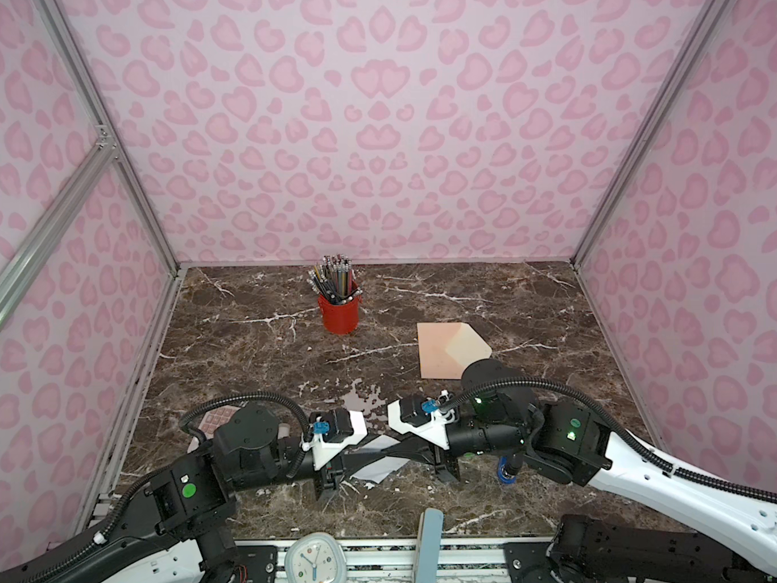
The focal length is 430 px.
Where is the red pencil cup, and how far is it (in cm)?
(337, 323), 108.6 cm
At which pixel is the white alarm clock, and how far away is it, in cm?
(316, 564), 72.7 cm
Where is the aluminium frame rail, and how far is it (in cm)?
(372, 569), 75.8 cm
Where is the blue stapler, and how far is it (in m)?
(505, 479), 0.844 m
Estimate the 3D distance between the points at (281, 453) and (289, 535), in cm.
33.9
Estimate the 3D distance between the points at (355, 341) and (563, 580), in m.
0.613
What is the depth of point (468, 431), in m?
0.553
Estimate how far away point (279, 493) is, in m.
0.834
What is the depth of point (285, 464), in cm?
53.7
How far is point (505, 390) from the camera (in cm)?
47.9
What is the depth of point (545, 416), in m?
0.526
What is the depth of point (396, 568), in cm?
76.2
